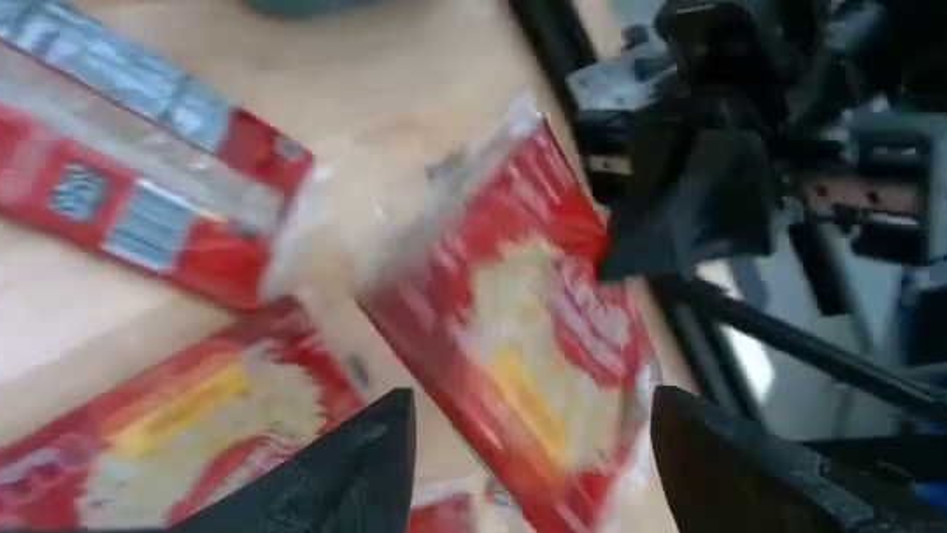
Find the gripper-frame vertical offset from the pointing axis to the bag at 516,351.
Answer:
Down by 1.1 inches.
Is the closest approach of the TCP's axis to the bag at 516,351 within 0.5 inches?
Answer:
No.
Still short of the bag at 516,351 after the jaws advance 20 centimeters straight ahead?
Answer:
No.
